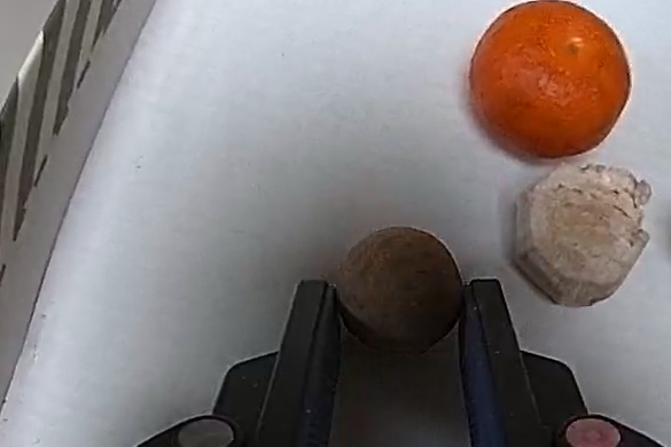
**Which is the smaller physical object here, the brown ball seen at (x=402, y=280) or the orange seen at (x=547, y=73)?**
brown ball

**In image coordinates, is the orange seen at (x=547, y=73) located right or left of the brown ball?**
right

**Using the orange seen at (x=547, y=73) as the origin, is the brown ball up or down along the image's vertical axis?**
down

